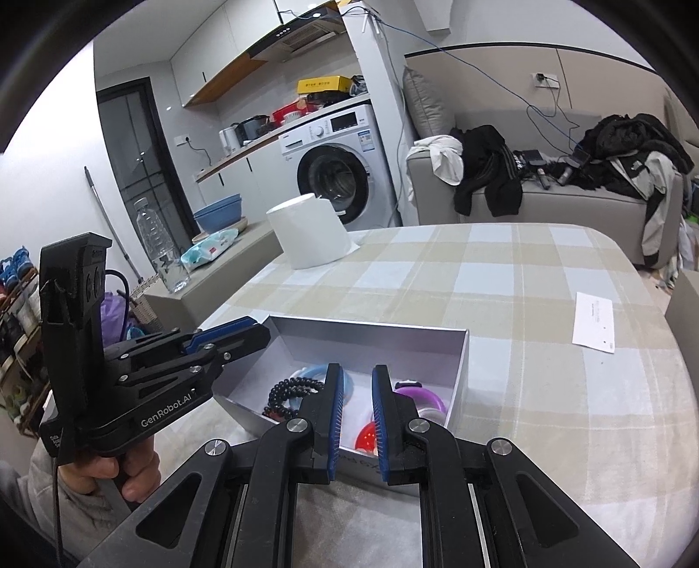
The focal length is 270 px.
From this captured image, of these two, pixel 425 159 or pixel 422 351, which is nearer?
pixel 422 351

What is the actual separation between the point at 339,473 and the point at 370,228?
1383 millimetres

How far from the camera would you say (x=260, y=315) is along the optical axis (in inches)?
15.20

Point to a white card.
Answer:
(594, 321)

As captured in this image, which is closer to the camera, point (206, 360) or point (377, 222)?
point (206, 360)

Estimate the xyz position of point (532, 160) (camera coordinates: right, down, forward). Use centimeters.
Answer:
(72.2, -59.0, 82.1)

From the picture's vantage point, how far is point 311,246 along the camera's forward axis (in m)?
0.461

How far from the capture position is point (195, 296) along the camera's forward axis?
46.2 cm

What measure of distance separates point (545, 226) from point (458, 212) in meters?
0.672

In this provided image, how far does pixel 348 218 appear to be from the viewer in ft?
4.612

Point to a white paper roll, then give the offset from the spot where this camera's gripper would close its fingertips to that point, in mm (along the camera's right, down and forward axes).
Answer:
(313, 232), offset (-79, -160, 325)

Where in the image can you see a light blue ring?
[313,374]

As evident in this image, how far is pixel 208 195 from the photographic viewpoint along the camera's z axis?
76.90 inches

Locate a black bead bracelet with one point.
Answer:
[288, 393]

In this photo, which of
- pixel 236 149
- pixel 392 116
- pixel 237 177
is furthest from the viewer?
pixel 237 177

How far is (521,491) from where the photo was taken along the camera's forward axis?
0.156 feet

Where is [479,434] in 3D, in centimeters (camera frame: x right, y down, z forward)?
(8.7, 9.3, 16.1)

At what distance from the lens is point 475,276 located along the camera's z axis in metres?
0.320

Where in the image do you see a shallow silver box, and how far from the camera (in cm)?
(371, 339), 20.6 cm

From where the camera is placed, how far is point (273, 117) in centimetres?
165.6

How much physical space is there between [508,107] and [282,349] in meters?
1.720

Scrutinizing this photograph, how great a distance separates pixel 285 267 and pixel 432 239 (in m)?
0.284
